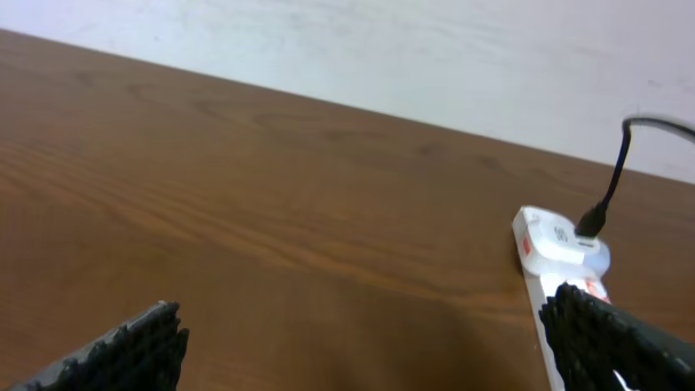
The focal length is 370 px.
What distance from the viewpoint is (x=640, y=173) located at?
551mm

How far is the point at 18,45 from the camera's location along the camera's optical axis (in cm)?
61.3

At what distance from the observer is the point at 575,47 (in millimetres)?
490

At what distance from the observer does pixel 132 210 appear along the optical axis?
35.4cm

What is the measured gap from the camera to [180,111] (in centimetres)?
51.2

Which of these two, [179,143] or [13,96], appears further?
[13,96]

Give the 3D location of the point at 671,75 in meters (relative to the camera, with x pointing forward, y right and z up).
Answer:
(0.483, 0.431, 0.160)

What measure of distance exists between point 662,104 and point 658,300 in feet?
1.004

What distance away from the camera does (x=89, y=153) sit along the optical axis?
1.357ft

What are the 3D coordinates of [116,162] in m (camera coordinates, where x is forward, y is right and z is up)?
(0.407, -0.253, 0.036)

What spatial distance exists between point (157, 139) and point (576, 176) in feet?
1.847

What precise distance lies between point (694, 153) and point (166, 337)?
710mm

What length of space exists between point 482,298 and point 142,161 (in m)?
0.382

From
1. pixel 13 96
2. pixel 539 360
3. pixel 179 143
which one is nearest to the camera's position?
pixel 539 360

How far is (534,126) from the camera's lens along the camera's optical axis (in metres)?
0.561

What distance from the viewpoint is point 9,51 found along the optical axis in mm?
588

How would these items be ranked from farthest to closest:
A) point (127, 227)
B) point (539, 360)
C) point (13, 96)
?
point (13, 96) → point (127, 227) → point (539, 360)

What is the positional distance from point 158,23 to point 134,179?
1.118ft

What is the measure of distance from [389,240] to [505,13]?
35.1cm

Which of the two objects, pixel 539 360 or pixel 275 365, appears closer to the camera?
pixel 275 365

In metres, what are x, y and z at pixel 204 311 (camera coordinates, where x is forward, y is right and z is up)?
(0.281, -0.108, -0.087)

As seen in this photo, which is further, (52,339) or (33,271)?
(33,271)

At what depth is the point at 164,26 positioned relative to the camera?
59.5cm
